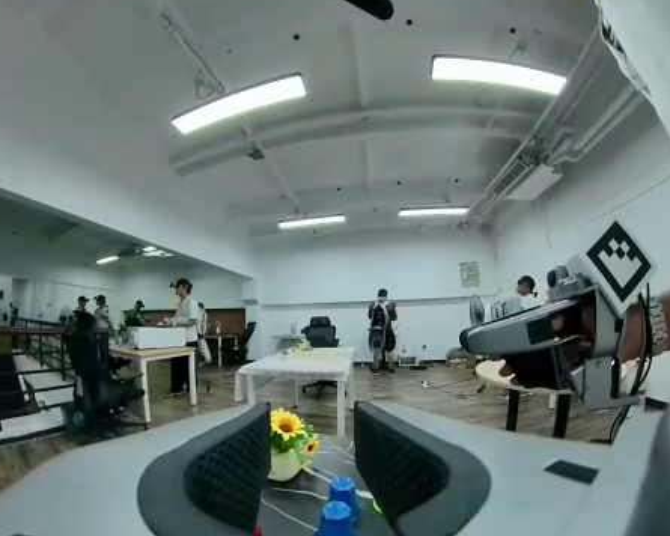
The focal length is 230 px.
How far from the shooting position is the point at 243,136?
281.3 centimetres

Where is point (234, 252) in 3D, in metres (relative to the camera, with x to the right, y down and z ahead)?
(-2.212, -0.383, 4.736)

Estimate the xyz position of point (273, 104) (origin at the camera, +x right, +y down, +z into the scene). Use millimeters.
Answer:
(-725, -2082, 2522)

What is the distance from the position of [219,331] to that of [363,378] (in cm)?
387.7

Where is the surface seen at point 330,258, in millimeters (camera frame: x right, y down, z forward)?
(-106, -240, 5489)

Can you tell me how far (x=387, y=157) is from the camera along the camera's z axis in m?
3.556

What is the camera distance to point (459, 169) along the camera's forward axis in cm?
374.6

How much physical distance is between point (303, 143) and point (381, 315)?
3.356m

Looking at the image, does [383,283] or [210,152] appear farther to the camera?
[383,283]

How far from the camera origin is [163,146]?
2751 mm

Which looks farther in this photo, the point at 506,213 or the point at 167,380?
the point at 506,213

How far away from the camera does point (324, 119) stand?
106.36 inches

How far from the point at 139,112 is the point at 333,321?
5.223 metres

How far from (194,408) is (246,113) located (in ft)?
12.695

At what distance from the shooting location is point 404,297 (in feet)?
16.740

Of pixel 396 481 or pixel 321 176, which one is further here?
pixel 321 176

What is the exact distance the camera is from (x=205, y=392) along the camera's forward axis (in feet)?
9.383

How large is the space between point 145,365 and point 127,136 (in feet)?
9.688

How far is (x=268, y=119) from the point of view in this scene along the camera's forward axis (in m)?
2.744

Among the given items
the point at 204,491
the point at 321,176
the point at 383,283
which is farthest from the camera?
the point at 383,283

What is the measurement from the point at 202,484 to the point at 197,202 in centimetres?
455.3

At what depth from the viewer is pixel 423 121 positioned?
273.0cm

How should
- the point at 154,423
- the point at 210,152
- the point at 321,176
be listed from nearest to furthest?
the point at 154,423 → the point at 210,152 → the point at 321,176
